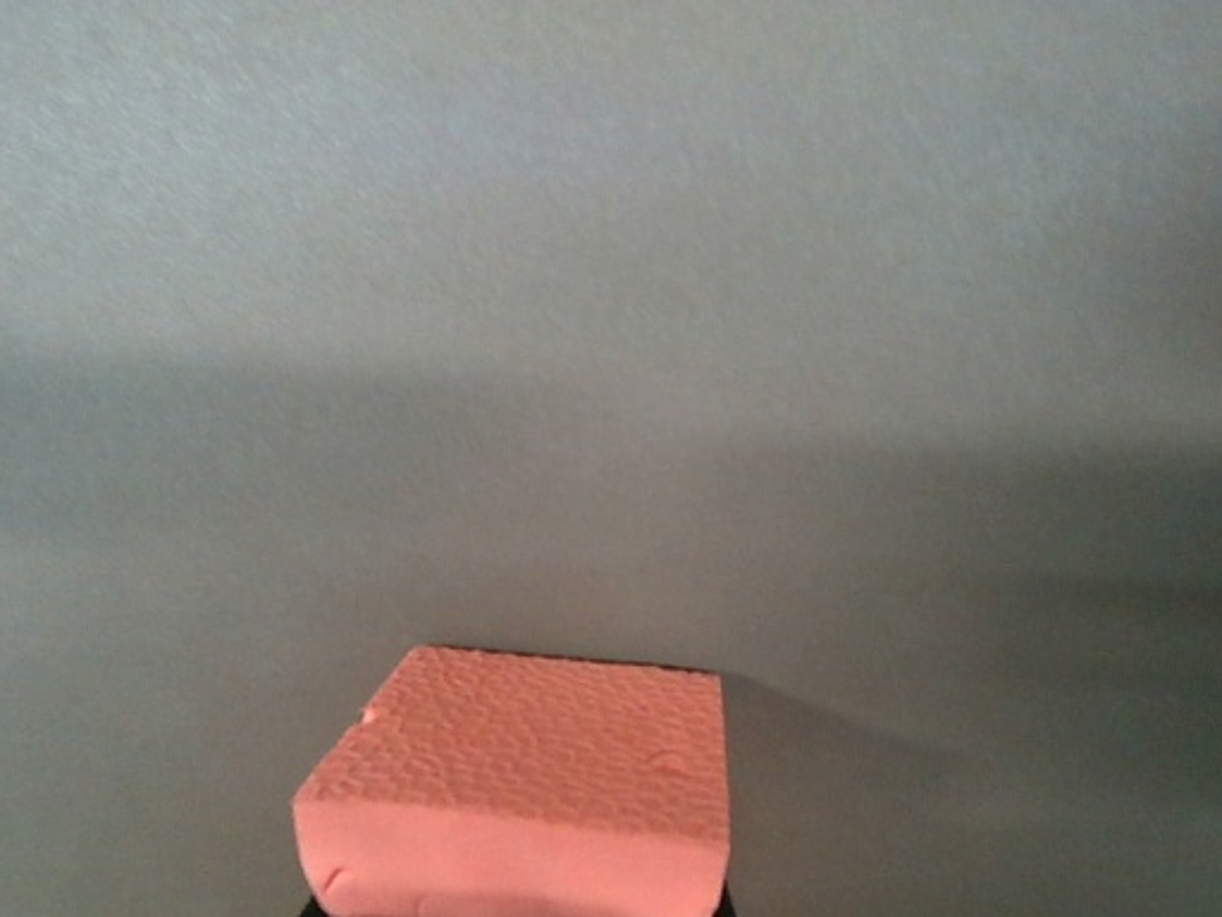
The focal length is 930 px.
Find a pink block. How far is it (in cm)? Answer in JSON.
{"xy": [511, 834], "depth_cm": 12.6}
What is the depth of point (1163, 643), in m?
0.168
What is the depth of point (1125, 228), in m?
0.150
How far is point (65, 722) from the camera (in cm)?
19.2
